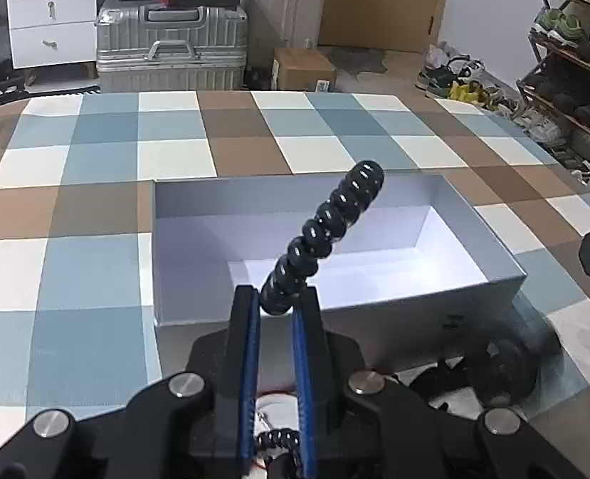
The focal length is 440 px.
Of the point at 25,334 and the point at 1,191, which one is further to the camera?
the point at 1,191

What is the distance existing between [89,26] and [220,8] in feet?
1.654

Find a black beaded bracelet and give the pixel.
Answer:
[324, 234]

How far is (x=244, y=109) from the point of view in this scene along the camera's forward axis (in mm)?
445

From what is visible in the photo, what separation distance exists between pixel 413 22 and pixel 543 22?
0.976 m

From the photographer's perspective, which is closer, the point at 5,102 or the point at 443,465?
the point at 443,465

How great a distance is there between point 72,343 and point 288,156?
246mm

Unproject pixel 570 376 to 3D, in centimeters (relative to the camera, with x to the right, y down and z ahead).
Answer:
(17.8, 9.3, 23.4)

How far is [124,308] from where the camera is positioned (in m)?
0.232

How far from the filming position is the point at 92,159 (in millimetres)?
335

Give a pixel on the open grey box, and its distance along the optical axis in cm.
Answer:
(481,298), 20.0 cm

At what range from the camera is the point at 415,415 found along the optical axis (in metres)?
0.075

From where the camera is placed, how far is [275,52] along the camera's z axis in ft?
4.720

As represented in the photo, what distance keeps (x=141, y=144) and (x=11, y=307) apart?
0.655 feet

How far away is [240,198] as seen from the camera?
0.786ft

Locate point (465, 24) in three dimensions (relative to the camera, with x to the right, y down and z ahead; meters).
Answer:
(0.919, -1.110, 1.992)

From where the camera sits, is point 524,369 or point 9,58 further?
point 9,58

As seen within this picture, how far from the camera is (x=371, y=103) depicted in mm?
508

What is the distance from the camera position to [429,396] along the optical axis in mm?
208
